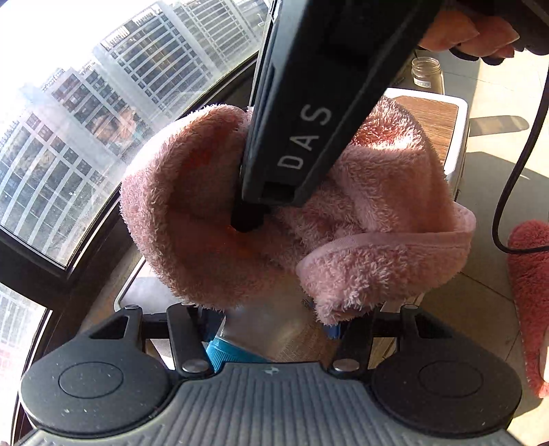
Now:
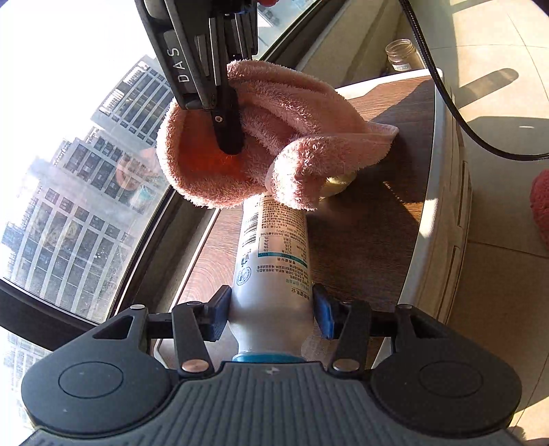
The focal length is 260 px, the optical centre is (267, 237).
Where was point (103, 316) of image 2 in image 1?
[60, 254]
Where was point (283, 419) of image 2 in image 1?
on the gripper
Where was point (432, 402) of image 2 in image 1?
on the gripper
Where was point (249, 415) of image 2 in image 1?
on the gripper
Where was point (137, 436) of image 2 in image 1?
on the gripper
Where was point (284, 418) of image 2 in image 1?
on the gripper
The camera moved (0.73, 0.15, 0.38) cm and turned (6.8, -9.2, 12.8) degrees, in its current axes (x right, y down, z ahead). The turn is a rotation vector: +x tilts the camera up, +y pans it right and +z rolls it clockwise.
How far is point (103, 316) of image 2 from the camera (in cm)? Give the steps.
In image 1: (60, 254)
Lens distortion: too large to triangulate
Depth ≈ 40.0 cm
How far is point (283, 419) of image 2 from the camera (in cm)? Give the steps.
In image 1: it moves with the camera, so can't triangulate
Depth ≈ 4.5 cm
